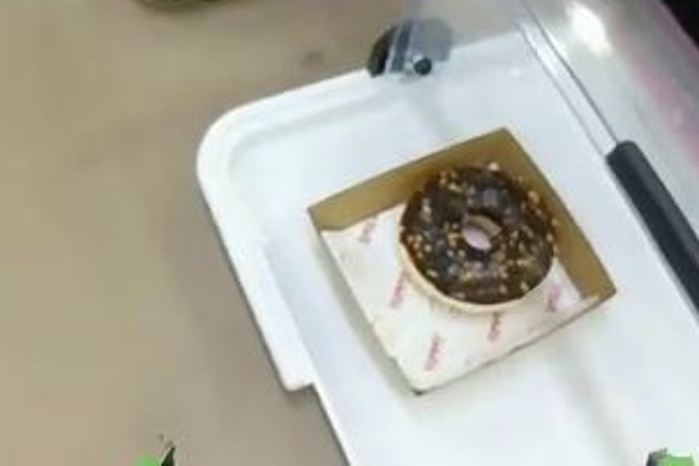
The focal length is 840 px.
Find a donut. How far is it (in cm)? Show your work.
Position in the image: (474, 224)
Edges: (400, 237), (554, 237)
Size in the image = 554 - 400 = 154 px
Real size ≈ 9.2 cm
Depth = focal length × real size / size in the image = 840 × 9.2 / 154 = 50.2 cm
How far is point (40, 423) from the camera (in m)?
0.44
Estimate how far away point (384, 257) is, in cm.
50.0
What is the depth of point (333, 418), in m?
0.44
